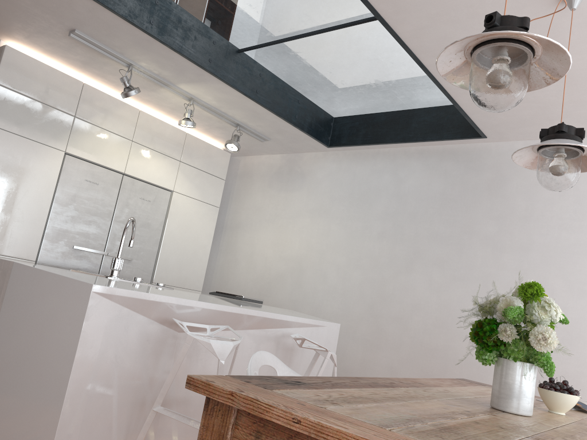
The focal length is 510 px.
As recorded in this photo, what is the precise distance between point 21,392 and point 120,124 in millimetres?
2762

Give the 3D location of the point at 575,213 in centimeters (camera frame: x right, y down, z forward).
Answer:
(199, -5, 358)

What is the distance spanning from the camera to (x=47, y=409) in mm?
2280

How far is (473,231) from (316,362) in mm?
1630

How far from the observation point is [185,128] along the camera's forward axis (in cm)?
523

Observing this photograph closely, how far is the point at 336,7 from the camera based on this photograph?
3191 millimetres

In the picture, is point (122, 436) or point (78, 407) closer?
point (78, 407)

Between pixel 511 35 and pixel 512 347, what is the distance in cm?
97

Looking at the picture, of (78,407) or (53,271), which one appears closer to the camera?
(78,407)

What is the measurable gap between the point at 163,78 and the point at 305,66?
113cm

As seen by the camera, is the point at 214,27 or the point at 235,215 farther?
the point at 235,215

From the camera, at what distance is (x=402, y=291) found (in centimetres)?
424

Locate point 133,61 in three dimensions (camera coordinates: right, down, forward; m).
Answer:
(-1.21, -1.19, 3.82)

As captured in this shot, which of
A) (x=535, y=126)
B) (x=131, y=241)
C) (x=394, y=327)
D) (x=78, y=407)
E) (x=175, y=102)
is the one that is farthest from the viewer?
(x=175, y=102)

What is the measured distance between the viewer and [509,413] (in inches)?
64.0

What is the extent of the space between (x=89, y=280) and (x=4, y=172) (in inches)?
73.9

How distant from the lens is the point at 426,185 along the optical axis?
14.3 feet

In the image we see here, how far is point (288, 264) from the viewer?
199 inches

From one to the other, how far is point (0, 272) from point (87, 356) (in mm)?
699

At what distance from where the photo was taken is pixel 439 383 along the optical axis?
2188 millimetres

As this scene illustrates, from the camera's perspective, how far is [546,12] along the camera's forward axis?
7.88 ft

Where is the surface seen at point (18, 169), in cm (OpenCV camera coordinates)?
(-210, -38, 389)

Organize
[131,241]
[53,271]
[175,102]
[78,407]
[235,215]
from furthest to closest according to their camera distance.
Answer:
[235,215], [175,102], [131,241], [53,271], [78,407]
